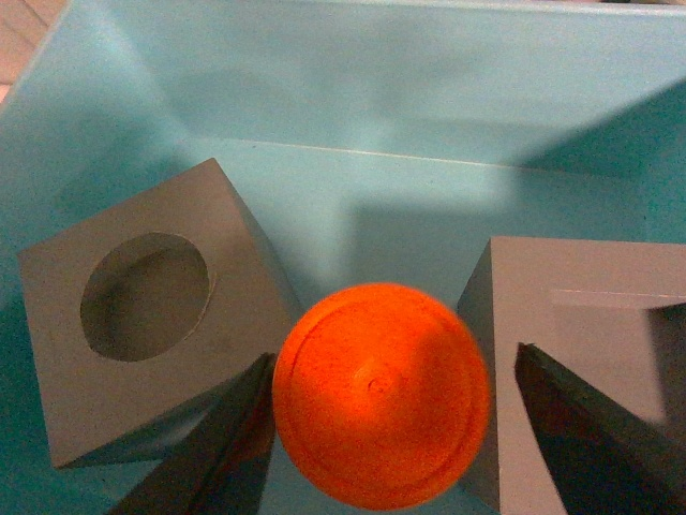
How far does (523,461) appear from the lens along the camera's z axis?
126 mm

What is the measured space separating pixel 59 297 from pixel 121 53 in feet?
0.477

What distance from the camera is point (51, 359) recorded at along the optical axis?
0.153 metres

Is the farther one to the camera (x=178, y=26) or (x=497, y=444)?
(x=178, y=26)

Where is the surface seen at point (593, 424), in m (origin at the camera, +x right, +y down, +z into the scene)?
(0.043, 0.028, 0.073)

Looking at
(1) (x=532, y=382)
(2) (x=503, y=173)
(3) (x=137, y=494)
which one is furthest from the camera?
(2) (x=503, y=173)

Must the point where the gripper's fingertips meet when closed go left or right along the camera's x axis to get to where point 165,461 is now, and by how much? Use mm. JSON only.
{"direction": "left", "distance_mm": 36}

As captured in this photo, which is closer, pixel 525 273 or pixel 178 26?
pixel 525 273

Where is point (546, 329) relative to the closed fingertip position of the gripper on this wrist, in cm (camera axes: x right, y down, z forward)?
(5.9, 0.0, 3.9)

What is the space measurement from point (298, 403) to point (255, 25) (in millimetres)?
189

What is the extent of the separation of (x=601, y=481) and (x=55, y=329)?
0.571 ft

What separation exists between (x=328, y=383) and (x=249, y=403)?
18 mm

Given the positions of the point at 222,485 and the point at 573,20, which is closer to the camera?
the point at 222,485

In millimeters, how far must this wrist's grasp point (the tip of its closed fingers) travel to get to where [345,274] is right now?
146

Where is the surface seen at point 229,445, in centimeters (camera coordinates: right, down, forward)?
(-1.9, 3.1, 7.2)

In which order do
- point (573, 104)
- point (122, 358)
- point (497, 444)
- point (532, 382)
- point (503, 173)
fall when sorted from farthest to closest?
1. point (503, 173)
2. point (573, 104)
3. point (122, 358)
4. point (497, 444)
5. point (532, 382)

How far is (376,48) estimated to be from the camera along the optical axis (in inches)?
8.02

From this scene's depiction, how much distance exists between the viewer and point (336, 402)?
9.0cm

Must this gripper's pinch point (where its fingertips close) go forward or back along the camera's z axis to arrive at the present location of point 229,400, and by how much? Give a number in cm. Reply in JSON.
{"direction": "back", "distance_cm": 1.9}

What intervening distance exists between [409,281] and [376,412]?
0.154m

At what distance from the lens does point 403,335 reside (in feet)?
0.307

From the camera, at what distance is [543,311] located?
0.142 metres

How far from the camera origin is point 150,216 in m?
0.173

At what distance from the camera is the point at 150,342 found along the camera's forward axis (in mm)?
157

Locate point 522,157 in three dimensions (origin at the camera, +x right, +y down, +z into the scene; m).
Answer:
(0.106, -0.062, 0.251)

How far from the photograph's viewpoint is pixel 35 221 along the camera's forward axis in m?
0.197

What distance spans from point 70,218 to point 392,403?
0.201m
